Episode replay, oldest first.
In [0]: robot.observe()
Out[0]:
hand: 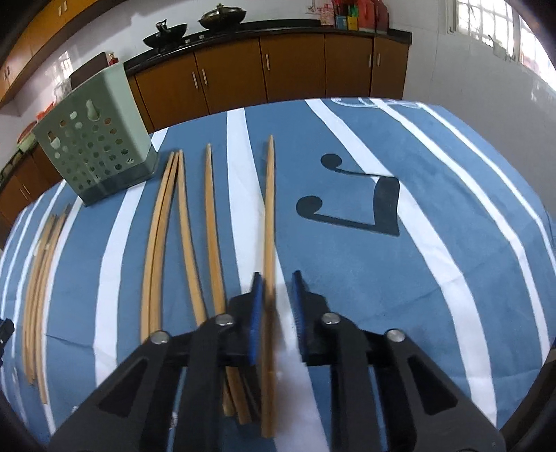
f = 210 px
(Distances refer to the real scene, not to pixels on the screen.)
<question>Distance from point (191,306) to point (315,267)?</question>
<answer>around 3.3 in</answer>
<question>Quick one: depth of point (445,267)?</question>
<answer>around 4.8 in</answer>
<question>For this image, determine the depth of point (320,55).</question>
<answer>around 39.4 in</answer>
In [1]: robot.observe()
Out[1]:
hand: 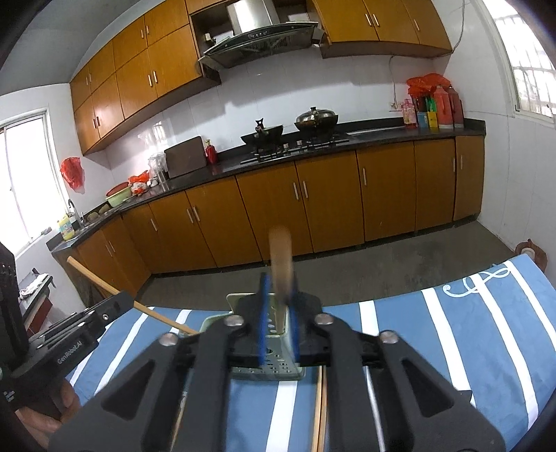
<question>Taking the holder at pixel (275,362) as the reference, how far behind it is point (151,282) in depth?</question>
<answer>around 59.5 in</answer>
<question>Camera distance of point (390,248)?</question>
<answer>around 54.3 in</answer>
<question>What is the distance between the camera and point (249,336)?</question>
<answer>around 2.7 in</answer>
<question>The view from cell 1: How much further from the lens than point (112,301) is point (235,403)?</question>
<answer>around 3.8 in</answer>
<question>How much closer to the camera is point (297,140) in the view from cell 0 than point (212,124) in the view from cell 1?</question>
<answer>56.0 in</answer>
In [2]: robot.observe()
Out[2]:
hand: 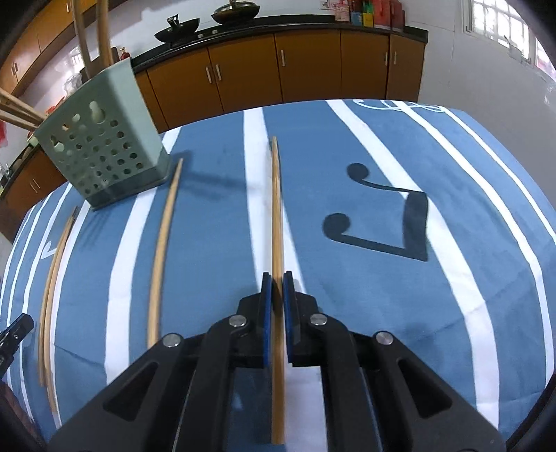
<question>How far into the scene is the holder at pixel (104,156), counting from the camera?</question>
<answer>around 6.2 in</answer>
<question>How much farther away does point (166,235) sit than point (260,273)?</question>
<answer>around 1.0 in</answer>
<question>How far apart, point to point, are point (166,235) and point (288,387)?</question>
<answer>around 5.7 in</answer>
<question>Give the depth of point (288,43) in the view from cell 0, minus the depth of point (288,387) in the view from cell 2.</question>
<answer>32.5 in</answer>
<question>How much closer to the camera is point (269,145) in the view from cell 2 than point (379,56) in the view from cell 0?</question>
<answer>31.5 in</answer>
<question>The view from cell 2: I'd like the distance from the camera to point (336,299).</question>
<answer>around 4.7 in</answer>
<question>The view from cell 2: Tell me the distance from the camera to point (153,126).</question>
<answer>around 7.4 in</answer>
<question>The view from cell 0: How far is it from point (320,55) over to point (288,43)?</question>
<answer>around 8.7 in</answer>
